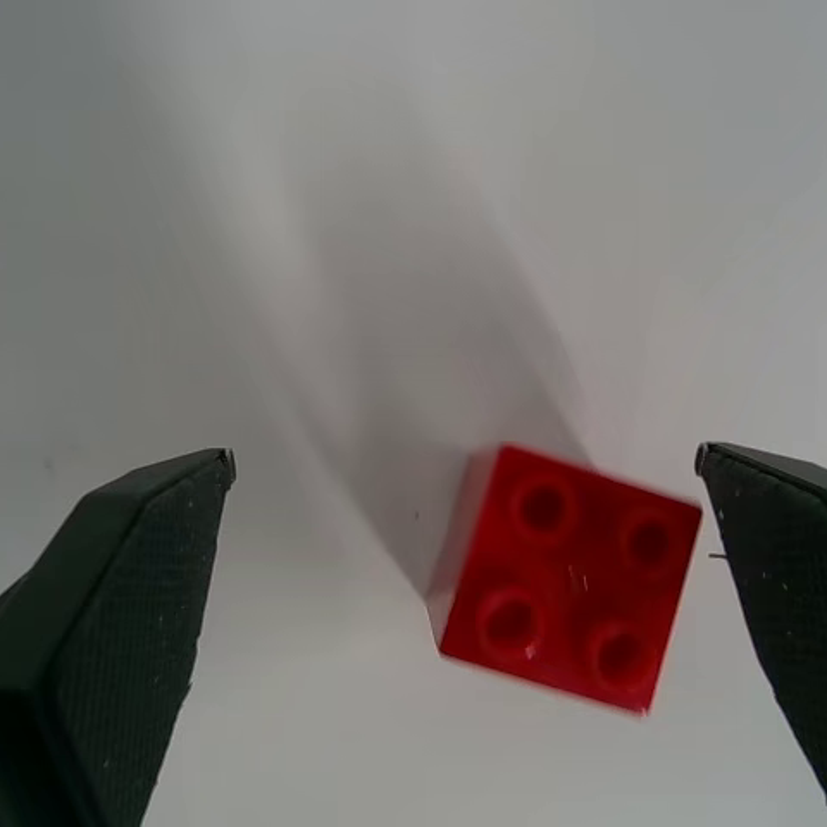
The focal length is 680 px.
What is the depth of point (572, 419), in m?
0.132
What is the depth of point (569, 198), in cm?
13.7
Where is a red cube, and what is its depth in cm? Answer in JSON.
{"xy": [564, 564], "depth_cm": 9.9}
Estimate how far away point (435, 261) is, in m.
0.134
